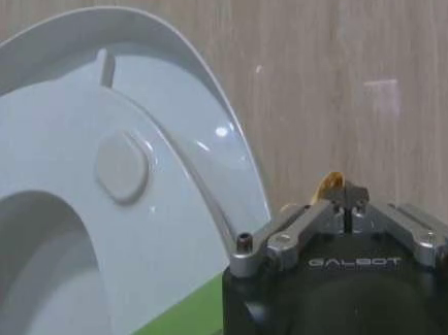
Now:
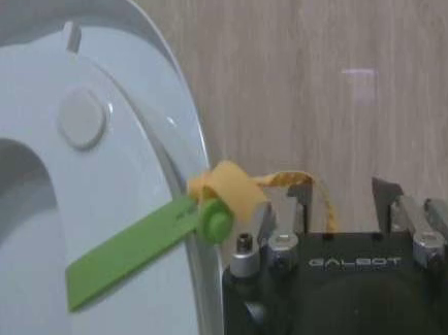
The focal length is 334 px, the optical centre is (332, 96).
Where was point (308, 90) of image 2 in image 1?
[347, 112]
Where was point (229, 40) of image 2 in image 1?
[264, 63]
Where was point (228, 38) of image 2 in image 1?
[263, 61]
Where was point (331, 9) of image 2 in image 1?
[370, 27]
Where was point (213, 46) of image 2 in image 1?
[248, 70]
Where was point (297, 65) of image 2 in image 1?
[335, 87]
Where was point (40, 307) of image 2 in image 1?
out of view
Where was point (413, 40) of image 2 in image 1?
out of view
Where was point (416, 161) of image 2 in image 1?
out of view
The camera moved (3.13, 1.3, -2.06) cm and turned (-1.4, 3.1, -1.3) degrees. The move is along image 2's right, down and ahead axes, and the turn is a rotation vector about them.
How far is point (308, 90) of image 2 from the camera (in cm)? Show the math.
Same point in image 1: (347, 112)
Lens distortion: small
Corrected for the turn = (347, 112) rotated by (1.4, -3.1, 1.3) degrees = (329, 104)
Parallax in x = 329 - 308 = 21 px
Pixels from centre = 329 - 332 = -3 px
Depth = (focal length * move right - pixels from centre * move ahead) / parallax = (334 * 3.13 - (-3) * (-2.06)) / 21 = (1045.42 - 6.18) / 21 = 1039.24 / 21 = 49.5 cm
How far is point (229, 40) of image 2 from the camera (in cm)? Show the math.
Same point in image 1: (264, 63)
Lens distortion: small, but non-square pixels can throw off triangulation
Depth by eye ~ 50.6 cm
